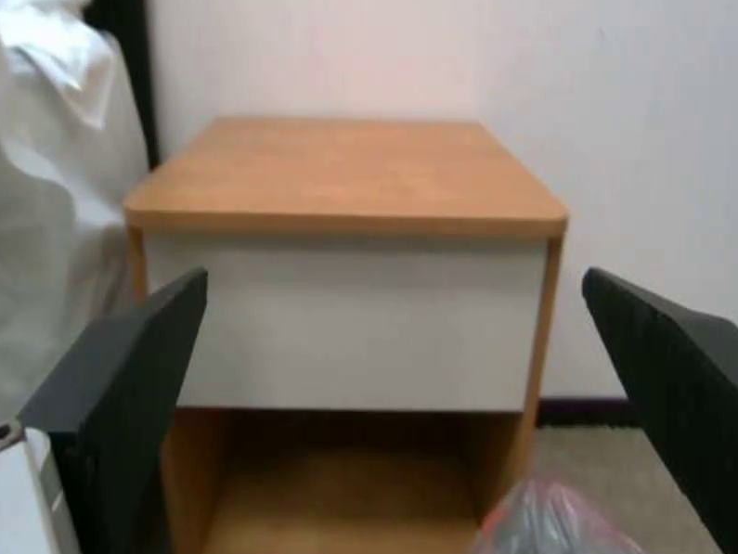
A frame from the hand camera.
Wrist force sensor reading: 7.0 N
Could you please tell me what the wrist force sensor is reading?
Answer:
The wrist force sensor is reading 7.0 N.
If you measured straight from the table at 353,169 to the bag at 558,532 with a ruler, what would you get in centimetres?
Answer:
Roughly 30.5 cm
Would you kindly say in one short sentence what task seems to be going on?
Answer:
The gripper is facing a small cabinet, perhaps to open or close its drawer, though the exact task isn't clear.
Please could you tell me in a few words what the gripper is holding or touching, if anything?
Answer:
Nothing that can be seen
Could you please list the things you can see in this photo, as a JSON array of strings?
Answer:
["wooden cabinet with a white drawer front", "clear plastic bag", "white crumpled material", "wall", "carpeted floor", "dark gripper fingers"]
